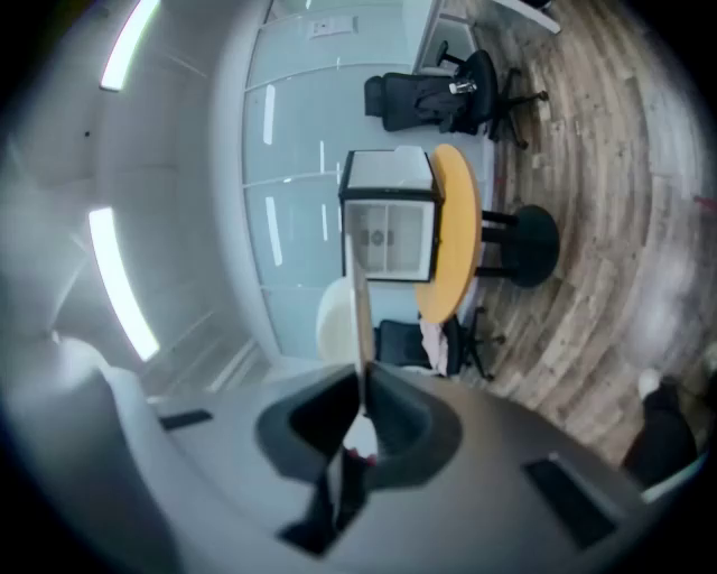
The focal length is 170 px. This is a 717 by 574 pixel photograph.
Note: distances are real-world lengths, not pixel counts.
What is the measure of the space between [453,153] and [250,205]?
171.2cm

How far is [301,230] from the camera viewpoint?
1.44m

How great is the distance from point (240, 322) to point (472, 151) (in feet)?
10.38

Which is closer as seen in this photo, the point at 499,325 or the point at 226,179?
the point at 499,325

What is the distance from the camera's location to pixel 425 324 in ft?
4.83

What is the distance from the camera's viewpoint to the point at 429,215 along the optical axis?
0.72m

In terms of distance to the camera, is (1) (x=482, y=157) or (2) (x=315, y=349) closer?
(1) (x=482, y=157)

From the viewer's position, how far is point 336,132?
1081 mm

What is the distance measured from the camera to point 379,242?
3.140 feet

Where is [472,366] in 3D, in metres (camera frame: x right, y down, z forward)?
(1.069, 0.788, 1.353)

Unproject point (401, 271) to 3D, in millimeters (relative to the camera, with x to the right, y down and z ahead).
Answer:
(222, -64, 895)

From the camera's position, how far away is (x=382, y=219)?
2.988 ft

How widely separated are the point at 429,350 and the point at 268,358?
2.20 meters

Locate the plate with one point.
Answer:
(359, 321)

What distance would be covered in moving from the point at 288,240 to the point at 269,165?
725mm

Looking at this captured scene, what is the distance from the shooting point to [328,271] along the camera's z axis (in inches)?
61.48

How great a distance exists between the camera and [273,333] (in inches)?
78.31

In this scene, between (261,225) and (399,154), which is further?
(261,225)
